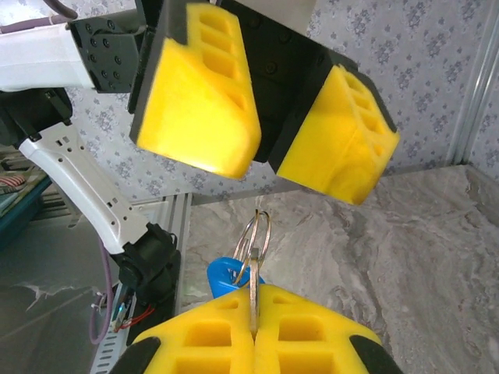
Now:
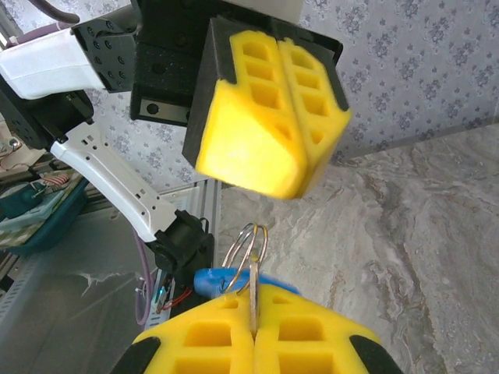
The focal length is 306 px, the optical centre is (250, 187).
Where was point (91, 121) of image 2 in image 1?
[69, 123]
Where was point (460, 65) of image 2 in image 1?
[421, 112]
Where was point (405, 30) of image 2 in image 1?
[376, 74]
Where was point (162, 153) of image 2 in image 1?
[133, 164]
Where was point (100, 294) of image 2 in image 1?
[49, 309]
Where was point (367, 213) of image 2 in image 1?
[334, 240]
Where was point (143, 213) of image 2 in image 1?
[112, 223]
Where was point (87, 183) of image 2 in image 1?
[46, 187]
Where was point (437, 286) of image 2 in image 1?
[397, 313]
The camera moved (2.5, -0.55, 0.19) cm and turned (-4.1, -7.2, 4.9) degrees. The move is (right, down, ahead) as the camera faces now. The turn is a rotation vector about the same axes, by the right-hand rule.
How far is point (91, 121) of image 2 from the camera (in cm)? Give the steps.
Match in image 1: (69, 123)
Lens distortion: small
With the camera's turn undone = (69, 123) rotated by (4.1, 7.2, -4.9) degrees = (110, 118)
Parallax in x = 110 - 91 = 19 px
Pixels from centre = 110 - 250 = -140 px
Depth = (focal length * move right - pixels from centre * move ahead) / parallax = (306 * 2.5 - (-140) * 0.19) / 19 = (765 - (-26.6)) / 19 = 791.6 / 19 = 41.7 cm
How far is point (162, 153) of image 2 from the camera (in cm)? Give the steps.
Match in image 1: (133, 164)
Lens distortion: small
With the camera's turn undone = (133, 164) rotated by (4.1, 7.2, -4.9) degrees = (172, 151)
Parallax in x = 172 - 162 = 10 px
Pixels from centre = 172 - 250 = -78 px
Depth = (focal length * move right - pixels from centre * move ahead) / parallax = (306 * 2.5 - (-78) * 0.19) / 10 = (765 - (-14.82)) / 10 = 779.82 / 10 = 78.0 cm
